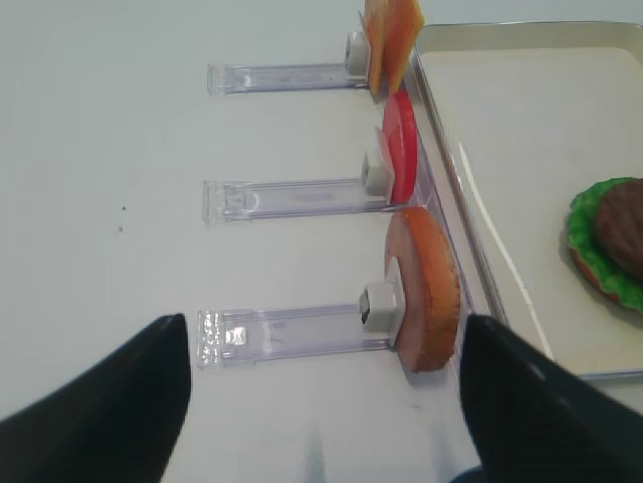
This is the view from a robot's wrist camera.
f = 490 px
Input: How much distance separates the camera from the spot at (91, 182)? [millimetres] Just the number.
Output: 416
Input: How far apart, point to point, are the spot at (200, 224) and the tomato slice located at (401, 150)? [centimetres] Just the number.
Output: 16.6
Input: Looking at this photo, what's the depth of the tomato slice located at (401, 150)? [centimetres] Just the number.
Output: 34.7
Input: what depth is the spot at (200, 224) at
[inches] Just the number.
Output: 15.3
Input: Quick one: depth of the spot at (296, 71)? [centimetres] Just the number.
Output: 49.5
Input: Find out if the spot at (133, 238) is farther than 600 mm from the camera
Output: no
